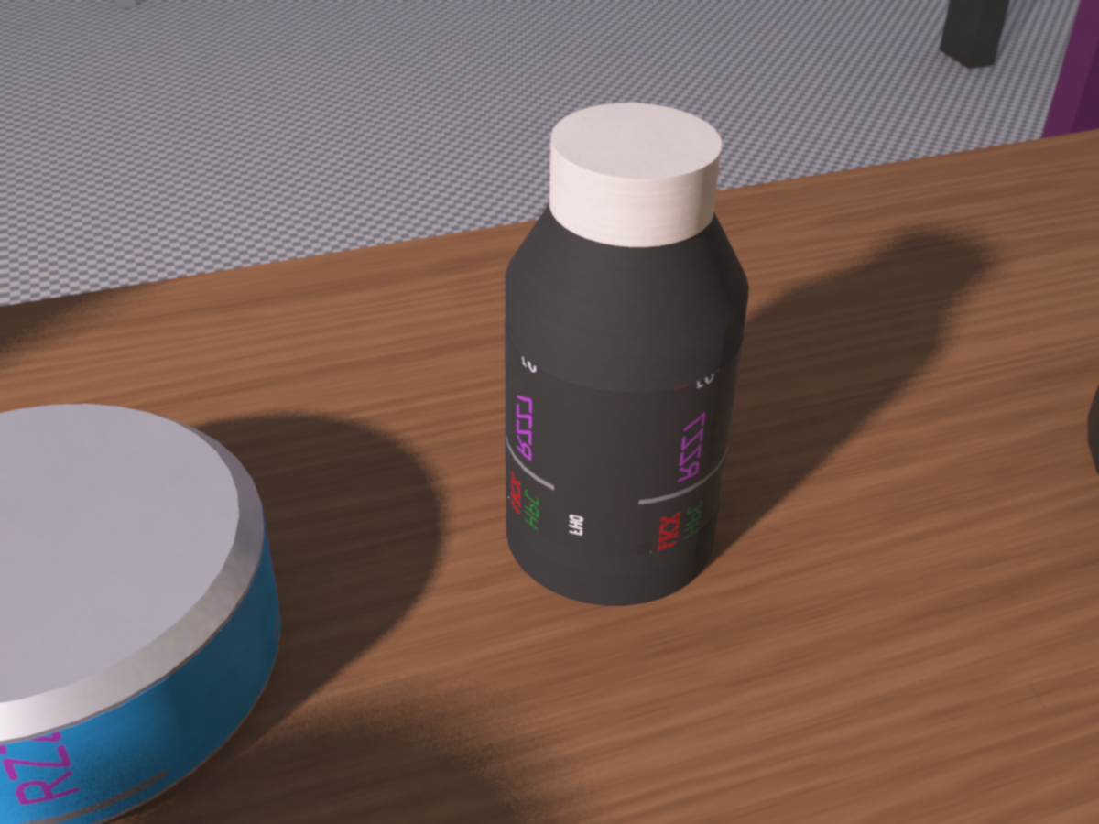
Prompt: Tell me how far into the scene the bottle at (622, 359) sits, measured from the camera. Measure in cm. Return JSON.
Response: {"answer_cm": 21.7}

Prompt: Report the depth value at the spot at pixel (508, 587). Measure in cm. Return JSON.
Response: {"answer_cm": 26.0}

Prompt: I want the one farther from the camera, the spot at pixel (86, 30) or the spot at pixel (1062, 479). Return JSON.
Response: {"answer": "spot at pixel (86, 30)"}

Prompt: From the camera, how far is the spot at pixel (1020, 65) (cm)? Return JSON.
Response: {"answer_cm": 262.9}

Prompt: What is the depth value of the spot at pixel (625, 178) (cm)? Return JSON.
Response: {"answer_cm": 20.4}

Prompt: Of the spot at pixel (71, 607) and the spot at pixel (1060, 74), which lies nearer to the camera? Return JSON.
Response: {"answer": "spot at pixel (71, 607)"}

